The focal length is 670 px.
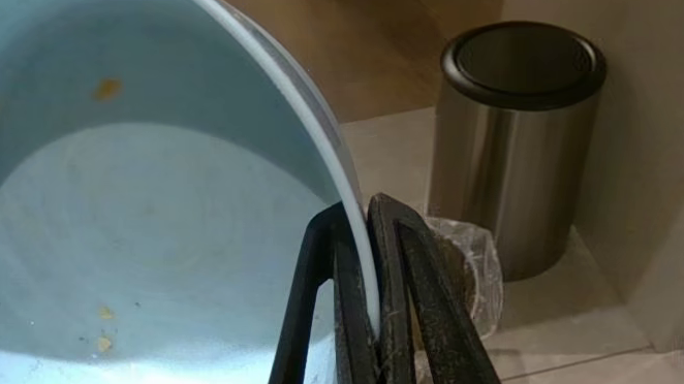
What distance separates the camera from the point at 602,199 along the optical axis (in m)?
0.980

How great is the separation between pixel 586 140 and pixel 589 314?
0.828 feet

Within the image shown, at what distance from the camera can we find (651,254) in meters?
0.886

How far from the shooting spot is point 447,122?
90.4 centimetres

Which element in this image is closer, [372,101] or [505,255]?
[505,255]

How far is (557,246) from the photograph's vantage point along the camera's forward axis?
0.997m

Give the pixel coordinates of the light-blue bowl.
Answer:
(39, 235)

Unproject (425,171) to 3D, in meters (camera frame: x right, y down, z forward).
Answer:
(0.149, -0.034, 1.223)

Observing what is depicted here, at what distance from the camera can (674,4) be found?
770 millimetres

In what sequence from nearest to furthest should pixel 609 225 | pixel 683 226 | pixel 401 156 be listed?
pixel 683 226
pixel 609 225
pixel 401 156

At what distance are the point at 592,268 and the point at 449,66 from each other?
0.387 m

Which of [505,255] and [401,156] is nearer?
[505,255]

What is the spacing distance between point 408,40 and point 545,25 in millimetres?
669

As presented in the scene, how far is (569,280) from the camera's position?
1.004 metres

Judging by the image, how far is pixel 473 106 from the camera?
0.839m

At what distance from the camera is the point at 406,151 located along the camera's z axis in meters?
1.277

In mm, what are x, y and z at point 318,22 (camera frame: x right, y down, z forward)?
(-59, -413, 1676)

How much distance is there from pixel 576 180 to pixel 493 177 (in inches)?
4.86
